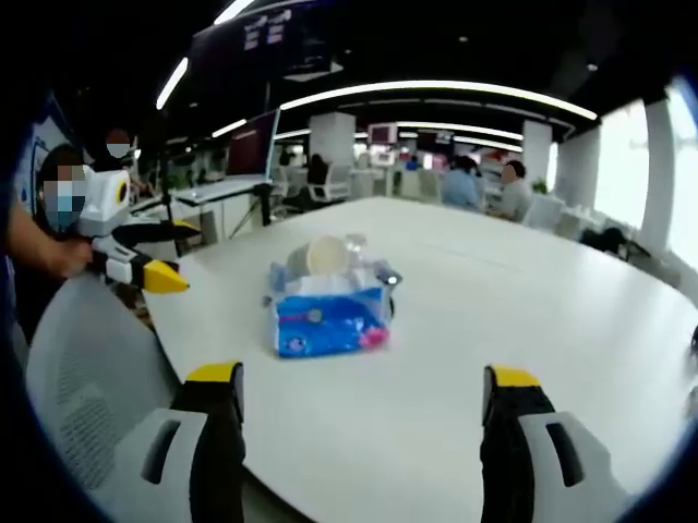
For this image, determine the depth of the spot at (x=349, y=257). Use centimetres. Approximately 38.6 cm.
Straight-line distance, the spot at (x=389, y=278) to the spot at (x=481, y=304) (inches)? Approximately 6.3 in.
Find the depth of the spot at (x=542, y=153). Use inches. Somewhere near 143.1 in.
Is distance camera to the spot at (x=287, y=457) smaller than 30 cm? yes
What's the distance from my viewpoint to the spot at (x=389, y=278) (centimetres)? The depth is 36.9 cm.
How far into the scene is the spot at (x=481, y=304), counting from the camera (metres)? The camera is 0.340 m from the spot at (x=481, y=304).
